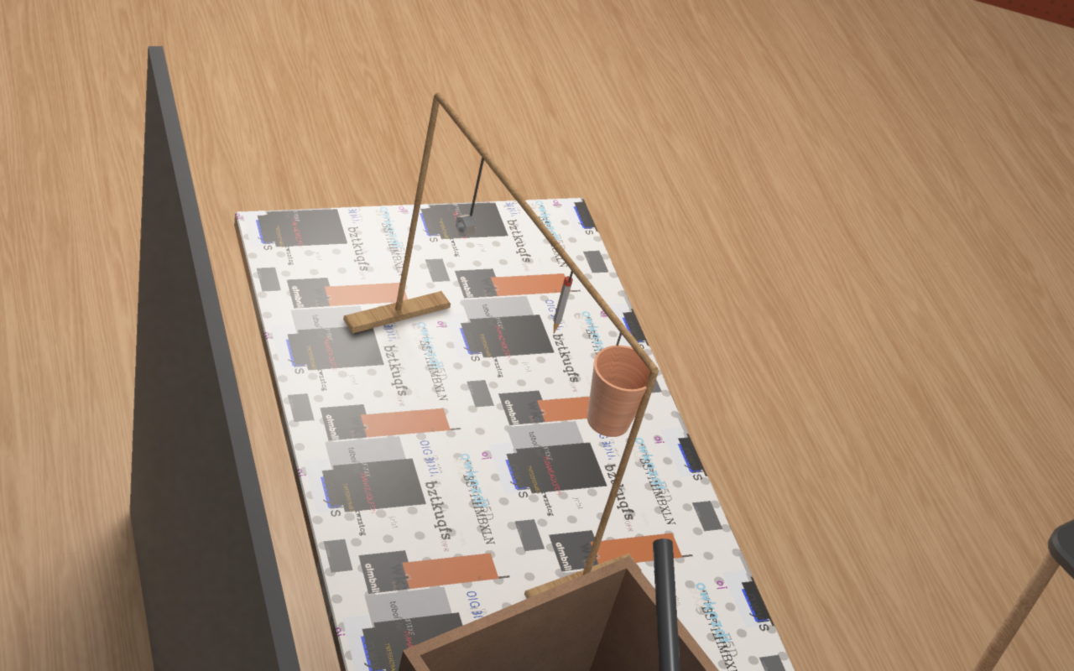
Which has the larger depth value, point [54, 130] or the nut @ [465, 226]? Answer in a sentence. Point [54, 130] is farther.
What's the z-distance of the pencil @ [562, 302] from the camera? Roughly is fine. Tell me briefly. Approximately 207 centimeters.
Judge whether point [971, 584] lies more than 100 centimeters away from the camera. yes
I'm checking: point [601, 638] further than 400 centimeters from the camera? no
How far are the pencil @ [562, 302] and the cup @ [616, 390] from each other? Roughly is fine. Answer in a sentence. I get 18 centimeters.
